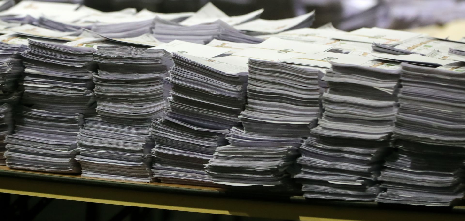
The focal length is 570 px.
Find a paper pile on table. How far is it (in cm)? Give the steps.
Pixel: (351, 131)
Endpoints: (329, 198), (374, 60)
Apparent span = sqrt((374 - 329)^2 + (198 - 60)^2) = 145 px
Physical span ≈ 24.0 cm
Depth = focal length * physical span / apparent span = 570 * 24.0 / 145 = 94.3 cm
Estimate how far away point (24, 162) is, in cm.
107.8
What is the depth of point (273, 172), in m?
0.960
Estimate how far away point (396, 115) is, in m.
0.906
